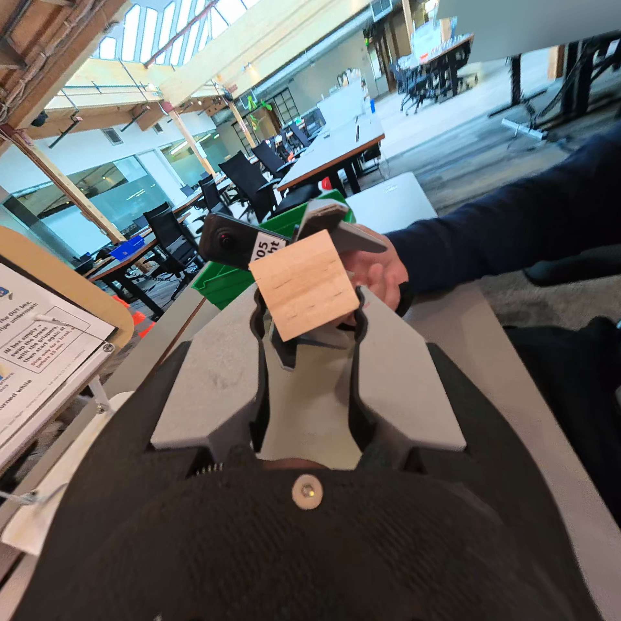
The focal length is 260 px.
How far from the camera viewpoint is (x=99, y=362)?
0.35 meters

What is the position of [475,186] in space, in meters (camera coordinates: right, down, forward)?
(1.308, -0.981, 2.060)

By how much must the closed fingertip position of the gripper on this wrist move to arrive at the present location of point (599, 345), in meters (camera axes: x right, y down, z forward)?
(0.369, 0.060, 0.180)

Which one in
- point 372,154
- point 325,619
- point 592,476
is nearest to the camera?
point 325,619

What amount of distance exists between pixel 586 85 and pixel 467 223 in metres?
3.06

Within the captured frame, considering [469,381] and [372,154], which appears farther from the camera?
[372,154]

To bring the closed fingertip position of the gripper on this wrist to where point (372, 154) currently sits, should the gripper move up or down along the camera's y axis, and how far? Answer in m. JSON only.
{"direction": "up", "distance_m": 1.019}

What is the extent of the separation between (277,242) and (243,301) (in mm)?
163

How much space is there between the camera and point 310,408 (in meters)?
0.29

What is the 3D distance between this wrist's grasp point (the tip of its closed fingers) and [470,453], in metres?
0.11

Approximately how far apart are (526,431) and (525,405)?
22 mm

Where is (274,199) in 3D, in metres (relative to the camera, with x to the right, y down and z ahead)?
(-0.339, -1.053, 2.469)

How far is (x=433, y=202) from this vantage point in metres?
2.19

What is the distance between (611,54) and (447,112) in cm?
239.9

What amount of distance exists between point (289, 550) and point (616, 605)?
20.2 cm

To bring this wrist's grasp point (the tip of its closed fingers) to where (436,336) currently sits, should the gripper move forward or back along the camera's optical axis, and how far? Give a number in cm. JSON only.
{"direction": "forward", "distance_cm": 13.4}

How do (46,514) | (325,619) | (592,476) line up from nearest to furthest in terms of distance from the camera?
(325,619), (592,476), (46,514)

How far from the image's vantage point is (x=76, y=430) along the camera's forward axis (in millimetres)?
497

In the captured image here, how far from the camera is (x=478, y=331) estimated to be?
26.8 centimetres

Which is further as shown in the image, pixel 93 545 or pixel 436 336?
pixel 436 336

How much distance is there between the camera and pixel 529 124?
247.7 centimetres

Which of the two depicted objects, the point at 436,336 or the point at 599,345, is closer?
the point at 436,336

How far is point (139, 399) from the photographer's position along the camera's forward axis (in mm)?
72

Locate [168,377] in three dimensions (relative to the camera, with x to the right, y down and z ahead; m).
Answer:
(-0.043, 0.020, 0.078)

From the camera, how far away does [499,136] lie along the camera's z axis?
2607mm

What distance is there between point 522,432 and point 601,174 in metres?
0.28

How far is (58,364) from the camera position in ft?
1.08
